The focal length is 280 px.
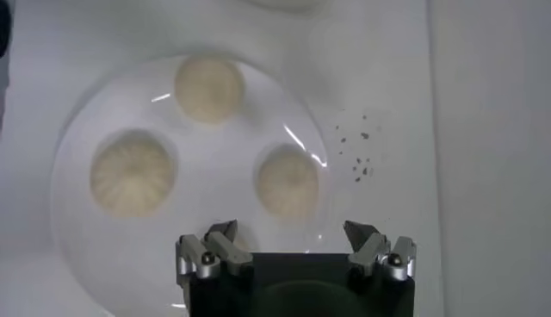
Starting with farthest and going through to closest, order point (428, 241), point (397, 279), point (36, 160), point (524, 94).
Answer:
1. point (428, 241)
2. point (524, 94)
3. point (36, 160)
4. point (397, 279)

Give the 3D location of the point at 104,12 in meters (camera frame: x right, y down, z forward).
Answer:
(-0.195, -0.165, 0.313)

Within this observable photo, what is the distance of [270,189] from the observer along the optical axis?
35.6cm

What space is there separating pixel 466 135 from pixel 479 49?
132 mm

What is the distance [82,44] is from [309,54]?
27.0cm

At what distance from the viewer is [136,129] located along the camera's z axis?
30.7 cm

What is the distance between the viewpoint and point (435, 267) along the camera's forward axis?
0.431 meters

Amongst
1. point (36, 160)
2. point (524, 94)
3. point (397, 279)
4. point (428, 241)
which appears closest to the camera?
point (397, 279)

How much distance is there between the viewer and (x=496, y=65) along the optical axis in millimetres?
403

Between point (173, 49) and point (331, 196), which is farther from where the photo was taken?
point (331, 196)

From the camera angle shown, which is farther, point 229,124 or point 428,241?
point 428,241

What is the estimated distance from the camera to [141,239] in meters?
0.309

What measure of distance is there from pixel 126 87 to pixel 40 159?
0.113 meters

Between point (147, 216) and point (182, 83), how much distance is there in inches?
6.06

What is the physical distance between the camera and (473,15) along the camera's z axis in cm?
44.1

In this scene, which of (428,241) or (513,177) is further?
(428,241)

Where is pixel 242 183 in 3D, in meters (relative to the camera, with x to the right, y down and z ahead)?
(-0.045, 0.029, 0.346)

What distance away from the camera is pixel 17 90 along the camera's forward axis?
0.284 meters

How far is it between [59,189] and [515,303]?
551mm

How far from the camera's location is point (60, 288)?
0.936ft

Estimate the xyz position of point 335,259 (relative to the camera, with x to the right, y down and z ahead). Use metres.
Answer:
(0.032, 0.056, 0.158)

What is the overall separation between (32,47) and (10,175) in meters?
0.132

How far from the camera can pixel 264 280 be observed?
14.1cm
